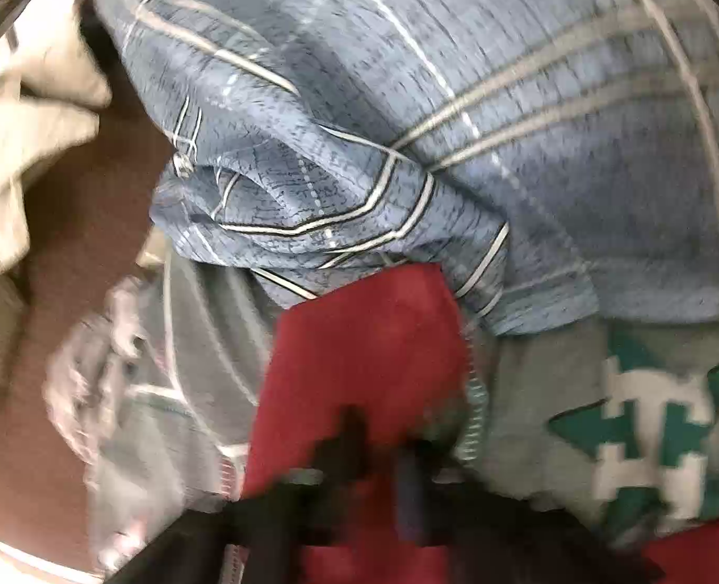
At which pixel can you see a red garment, and how far away, in cm? (x=365, y=359), 10.0 cm
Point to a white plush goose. Not in view.
Find the distance between the surface at (x=515, y=133) and the camera. (in cm) About 6.8 cm.
How much distance separates the camera from the surface at (x=434, y=192)? (in cm) About 9.1 cm.
